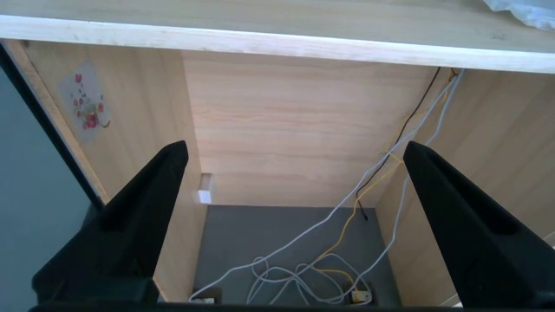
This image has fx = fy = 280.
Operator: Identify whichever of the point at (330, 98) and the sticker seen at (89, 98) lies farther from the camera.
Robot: the point at (330, 98)
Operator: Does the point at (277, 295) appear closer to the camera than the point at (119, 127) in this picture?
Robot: no
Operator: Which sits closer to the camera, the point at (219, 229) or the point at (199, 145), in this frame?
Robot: the point at (199, 145)
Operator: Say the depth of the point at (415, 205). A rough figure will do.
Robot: approx. 102cm
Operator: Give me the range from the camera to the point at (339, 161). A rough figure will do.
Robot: approx. 111cm
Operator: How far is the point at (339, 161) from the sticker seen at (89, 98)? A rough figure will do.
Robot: approx. 89cm
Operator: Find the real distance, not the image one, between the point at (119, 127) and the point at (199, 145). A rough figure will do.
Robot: approx. 58cm
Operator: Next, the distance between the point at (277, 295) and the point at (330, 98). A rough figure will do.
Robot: approx. 73cm
